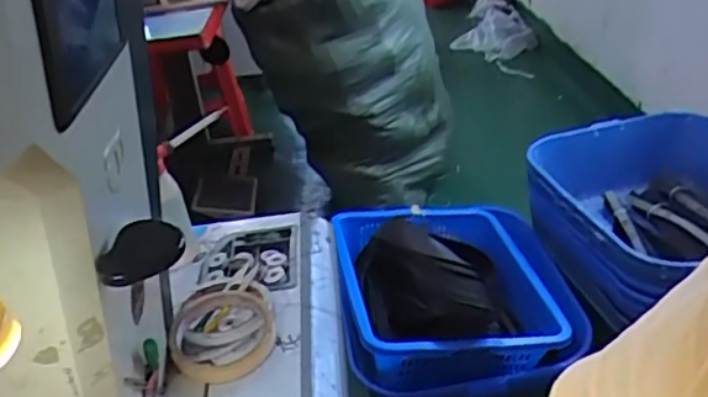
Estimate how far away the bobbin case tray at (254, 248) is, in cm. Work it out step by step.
Opposite edges: (200, 269), (294, 269)
Actual span: about 10.0 cm
Span in the image = 294 - 200 = 94 px
Focal length: about 710 px
Distance = focal length * actual span / span in the image = 710 * 10.0 / 94 = 75.5 cm
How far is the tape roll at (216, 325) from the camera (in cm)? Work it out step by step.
Opposite edges: (168, 333), (276, 333)
Actual span: about 9.7 cm
Span in the image = 276 - 168 = 108 px
Distance = focal length * actual span / span in the image = 710 * 9.7 / 108 = 63.8 cm
